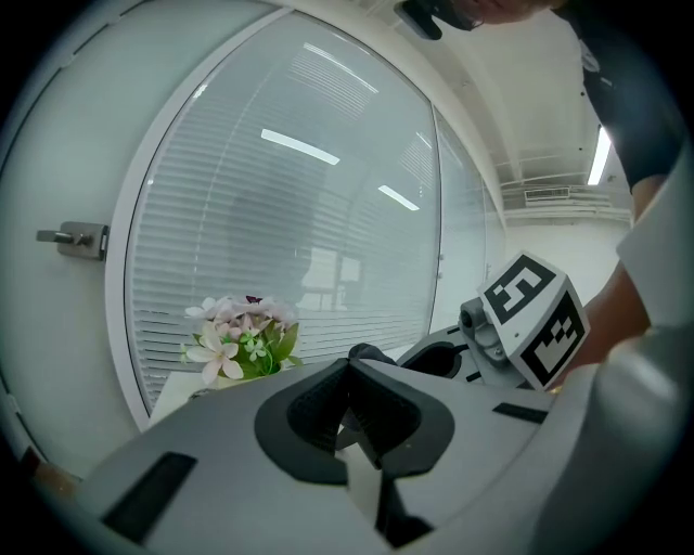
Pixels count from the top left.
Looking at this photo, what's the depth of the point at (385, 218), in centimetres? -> 54 centimetres
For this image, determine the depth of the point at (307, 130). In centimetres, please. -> 36 centimetres
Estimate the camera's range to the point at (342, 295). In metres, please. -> 0.48 metres
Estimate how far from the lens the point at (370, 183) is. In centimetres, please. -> 50 centimetres
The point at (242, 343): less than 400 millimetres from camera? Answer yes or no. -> Yes
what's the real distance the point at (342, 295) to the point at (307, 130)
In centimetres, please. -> 49 centimetres
